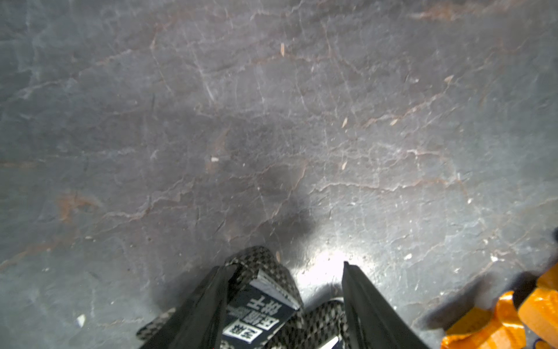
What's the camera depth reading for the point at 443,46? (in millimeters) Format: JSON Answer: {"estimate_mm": 127}
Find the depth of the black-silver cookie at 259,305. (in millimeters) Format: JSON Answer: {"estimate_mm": 96}
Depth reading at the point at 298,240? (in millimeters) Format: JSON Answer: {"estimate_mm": 121}
